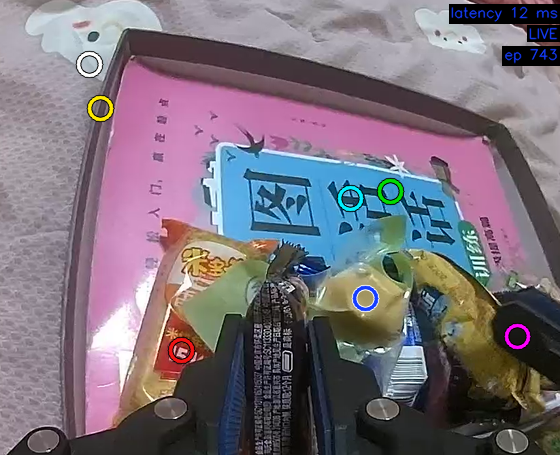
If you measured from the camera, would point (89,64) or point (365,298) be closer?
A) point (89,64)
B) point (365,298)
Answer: B
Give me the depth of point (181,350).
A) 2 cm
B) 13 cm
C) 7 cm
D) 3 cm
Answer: B
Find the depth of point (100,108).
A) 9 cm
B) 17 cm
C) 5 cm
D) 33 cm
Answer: B
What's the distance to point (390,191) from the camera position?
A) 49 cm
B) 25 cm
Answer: B
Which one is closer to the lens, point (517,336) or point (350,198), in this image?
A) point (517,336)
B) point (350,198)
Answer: A
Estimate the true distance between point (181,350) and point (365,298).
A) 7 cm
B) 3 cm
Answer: A
